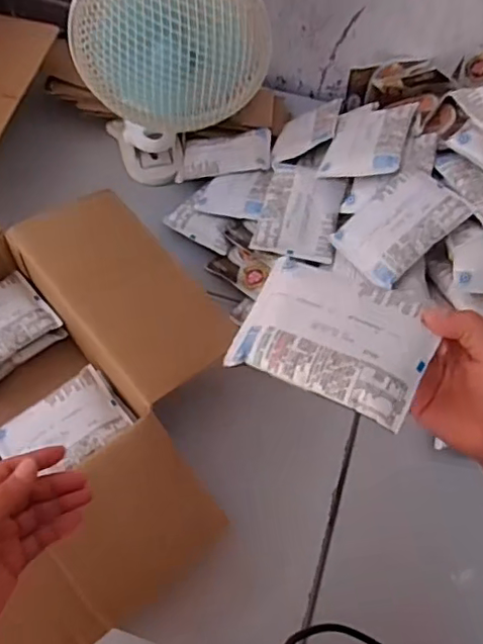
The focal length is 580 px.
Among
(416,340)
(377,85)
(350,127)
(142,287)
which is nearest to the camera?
(416,340)

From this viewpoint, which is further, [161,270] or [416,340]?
[161,270]

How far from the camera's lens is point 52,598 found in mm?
475

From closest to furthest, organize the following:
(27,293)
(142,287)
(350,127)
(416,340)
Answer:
1. (416,340)
2. (142,287)
3. (27,293)
4. (350,127)

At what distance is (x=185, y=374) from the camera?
58.3cm

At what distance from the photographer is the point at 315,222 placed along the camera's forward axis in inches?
28.44

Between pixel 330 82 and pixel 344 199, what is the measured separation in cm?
28.8

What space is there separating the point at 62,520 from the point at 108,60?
0.52 metres

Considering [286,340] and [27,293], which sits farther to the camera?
[27,293]

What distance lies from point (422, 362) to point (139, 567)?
1.044 feet

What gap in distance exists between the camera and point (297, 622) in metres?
0.55

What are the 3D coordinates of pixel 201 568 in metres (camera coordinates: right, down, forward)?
(-0.038, 0.234, 0.534)

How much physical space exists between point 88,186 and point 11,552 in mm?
548

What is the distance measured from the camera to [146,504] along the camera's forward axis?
1.759 ft

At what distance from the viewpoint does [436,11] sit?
80.5 centimetres

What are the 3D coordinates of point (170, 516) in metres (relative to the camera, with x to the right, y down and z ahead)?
(-0.068, 0.186, 0.541)

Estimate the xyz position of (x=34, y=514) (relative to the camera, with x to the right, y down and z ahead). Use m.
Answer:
(-0.153, 0.142, 0.411)

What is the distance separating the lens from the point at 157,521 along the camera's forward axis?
53.6 cm

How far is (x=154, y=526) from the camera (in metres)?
0.53

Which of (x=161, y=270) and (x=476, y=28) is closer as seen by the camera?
(x=161, y=270)

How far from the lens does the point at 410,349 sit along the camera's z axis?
393 mm

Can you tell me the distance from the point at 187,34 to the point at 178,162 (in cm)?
20.2

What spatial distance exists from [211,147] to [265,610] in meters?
0.59
